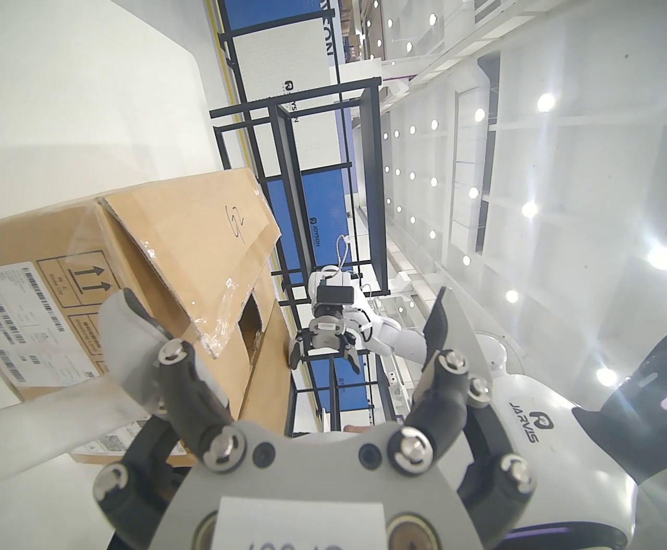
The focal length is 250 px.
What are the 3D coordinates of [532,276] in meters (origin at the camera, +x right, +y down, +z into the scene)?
(3.906, -0.053, 4.383)

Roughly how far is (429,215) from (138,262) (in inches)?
281.95

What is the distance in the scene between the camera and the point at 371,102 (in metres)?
0.783

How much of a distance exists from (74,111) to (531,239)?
581.7 cm

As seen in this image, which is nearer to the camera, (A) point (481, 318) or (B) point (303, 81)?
(B) point (303, 81)

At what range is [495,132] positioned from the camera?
4627 mm

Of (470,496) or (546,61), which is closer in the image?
(470,496)

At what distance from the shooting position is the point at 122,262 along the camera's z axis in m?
0.137

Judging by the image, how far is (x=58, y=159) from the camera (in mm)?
241

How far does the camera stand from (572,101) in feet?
10.815

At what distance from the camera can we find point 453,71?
196.34 inches

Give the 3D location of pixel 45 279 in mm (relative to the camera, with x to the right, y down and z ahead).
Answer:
(-168, 0, 142)

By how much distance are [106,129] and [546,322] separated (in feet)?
19.146

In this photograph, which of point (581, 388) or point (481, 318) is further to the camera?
point (481, 318)

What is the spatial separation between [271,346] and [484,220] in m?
6.314

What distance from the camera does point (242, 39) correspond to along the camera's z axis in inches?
88.67

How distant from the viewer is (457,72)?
16.131 ft
